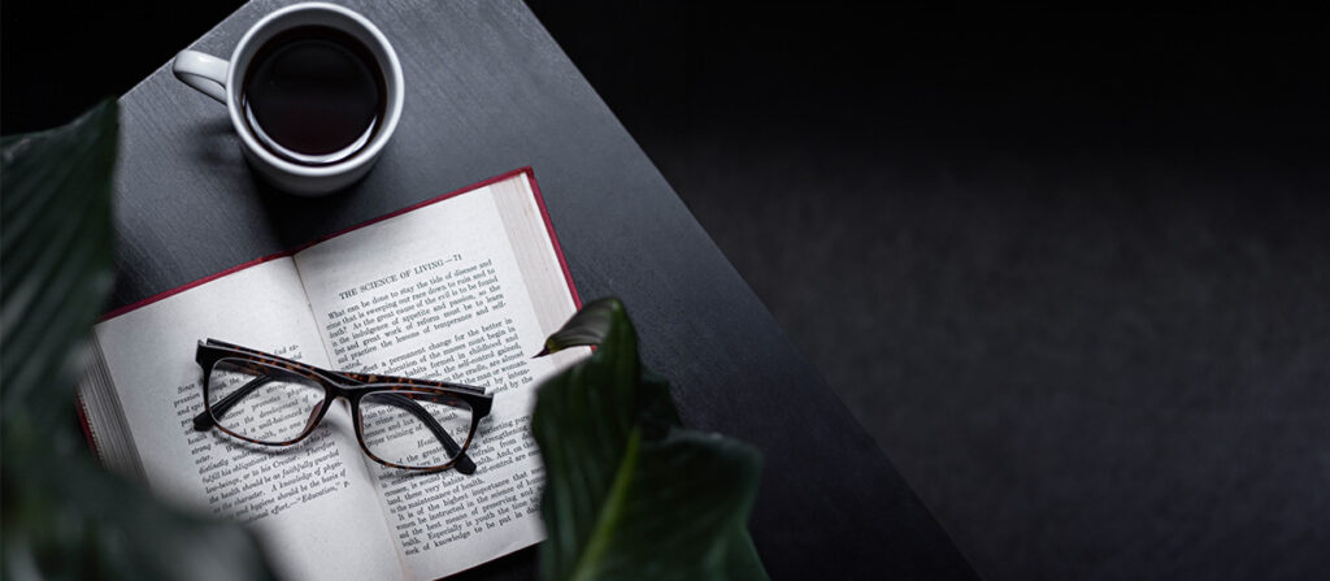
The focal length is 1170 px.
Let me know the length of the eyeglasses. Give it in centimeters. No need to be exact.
13 centimeters.
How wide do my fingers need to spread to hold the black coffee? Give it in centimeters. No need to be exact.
6 centimeters.
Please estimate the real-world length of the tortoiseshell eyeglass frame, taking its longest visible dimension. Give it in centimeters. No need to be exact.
13 centimeters.
